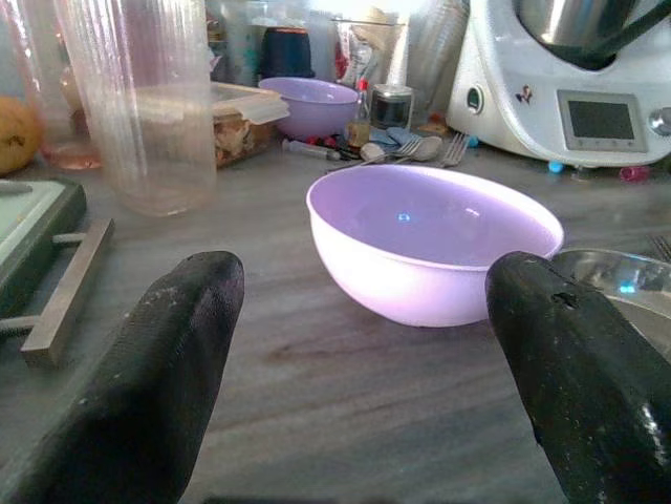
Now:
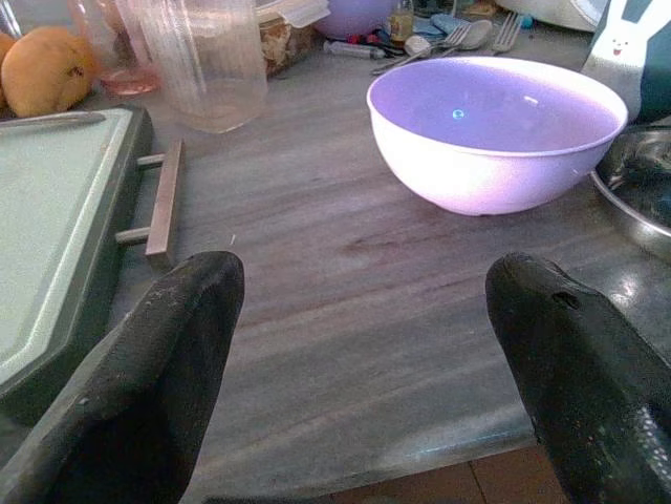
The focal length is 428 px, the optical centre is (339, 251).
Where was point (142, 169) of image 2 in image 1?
[57, 247]
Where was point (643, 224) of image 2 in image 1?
hidden
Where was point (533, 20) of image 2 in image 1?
[478, 141]
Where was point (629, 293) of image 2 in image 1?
hidden
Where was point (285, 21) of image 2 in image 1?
[243, 117]
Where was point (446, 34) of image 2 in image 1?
[400, 145]
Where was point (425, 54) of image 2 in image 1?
[379, 160]
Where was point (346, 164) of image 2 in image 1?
[286, 260]
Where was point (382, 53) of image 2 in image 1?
[338, 155]
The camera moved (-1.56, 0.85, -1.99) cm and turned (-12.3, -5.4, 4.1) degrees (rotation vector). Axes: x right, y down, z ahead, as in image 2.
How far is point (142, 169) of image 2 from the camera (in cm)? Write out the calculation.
In image 1: (57, 247)
Lens distortion: small
With the camera's turn undone = (57, 247) rotated by (12.3, 5.4, -4.1) degrees = (104, 175)
Disparity in x = 104 − 142 = -38 px
Pixels from centre = 104 − 339 = -235 px
Depth = (focal length × move right − pixels from centre × move ahead) / disparity = (428 × (-1.56) − (-235) × (-1.99)) / (-38) = (-667.68 − 467.65) / (-38) = -1135.33 / (-38) = 29.9 cm
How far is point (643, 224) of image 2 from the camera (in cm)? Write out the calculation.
In image 1: hidden, so can't triangulate
Depth ≈ 20.4 cm
